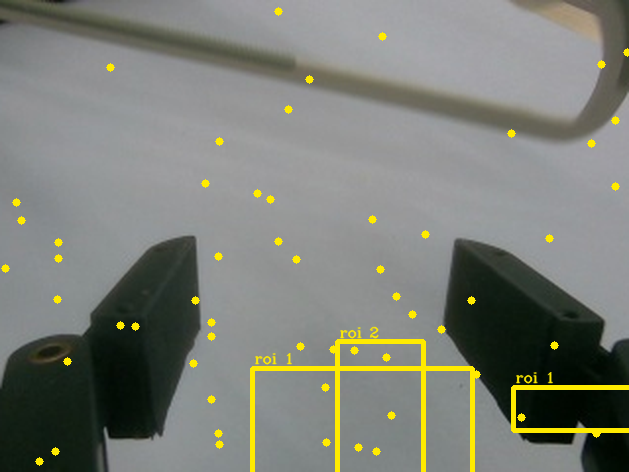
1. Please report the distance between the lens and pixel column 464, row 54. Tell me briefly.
About 36.1 cm from the camera.
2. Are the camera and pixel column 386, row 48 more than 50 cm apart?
no
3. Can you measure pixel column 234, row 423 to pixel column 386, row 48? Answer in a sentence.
I'd say 30.5 cm.
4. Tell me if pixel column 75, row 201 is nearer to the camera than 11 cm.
no
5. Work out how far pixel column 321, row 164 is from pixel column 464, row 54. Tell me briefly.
Roughly 18.2 cm in a straight line.
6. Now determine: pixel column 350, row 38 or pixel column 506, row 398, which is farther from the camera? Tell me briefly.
Probably pixel column 350, row 38.
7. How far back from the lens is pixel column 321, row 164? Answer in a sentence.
The depth is 27.3 cm.
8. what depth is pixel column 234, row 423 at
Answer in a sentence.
I'd estimate 18.4 cm.
